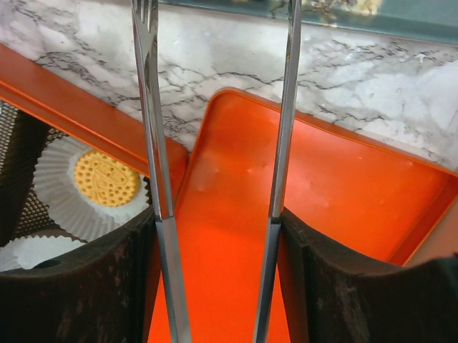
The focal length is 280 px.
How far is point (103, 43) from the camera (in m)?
0.19
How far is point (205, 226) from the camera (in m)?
0.24
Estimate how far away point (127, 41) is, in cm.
18.6
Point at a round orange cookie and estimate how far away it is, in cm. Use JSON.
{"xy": [107, 181], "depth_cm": 21.2}
